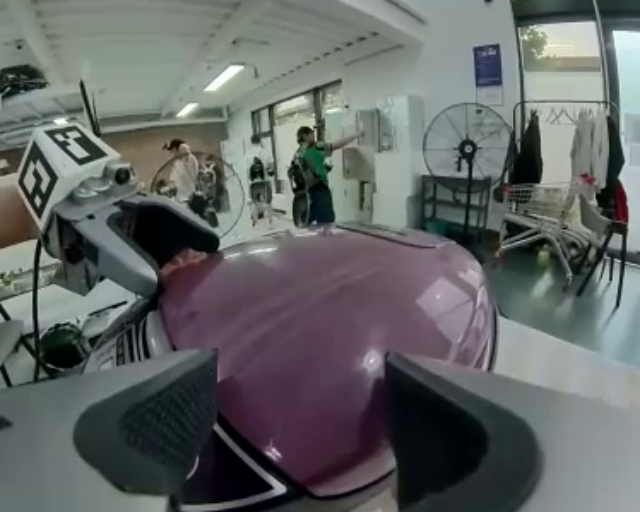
the spot at pixel (406, 83) depth = 2.8 m
the spot at pixel (521, 71) z distance from camera = 1.9 m
front-most of the spot at pixel (88, 96), the spot at pixel (221, 117) = The spot at pixel (88, 96)
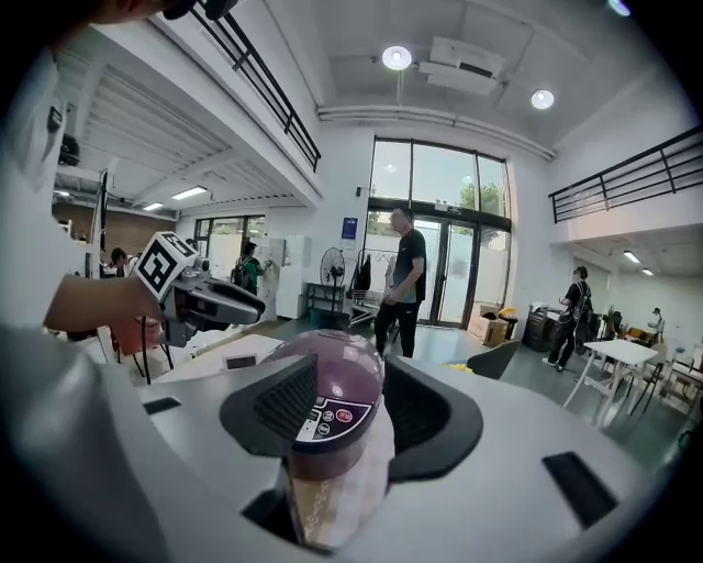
the spot at pixel (464, 307) depth = 3.4 m
the spot at pixel (269, 273) z distance from camera = 3.3 m
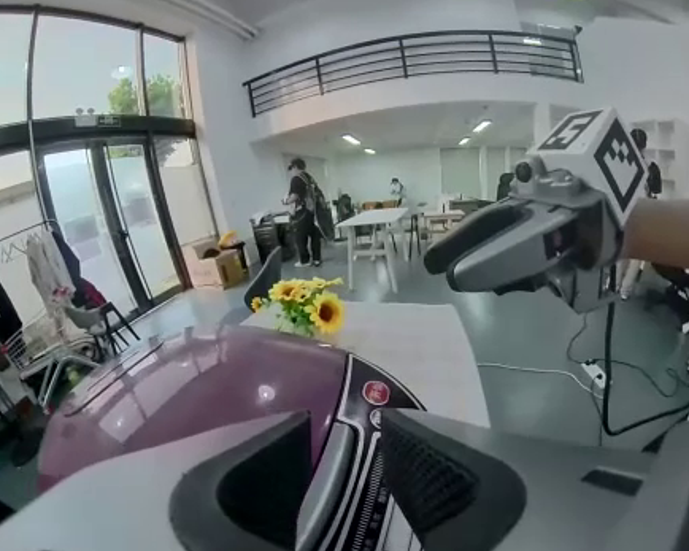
the spot at pixel (480, 296) depth = 2.2 m
the spot at pixel (346, 292) z distance from camera = 2.7 m
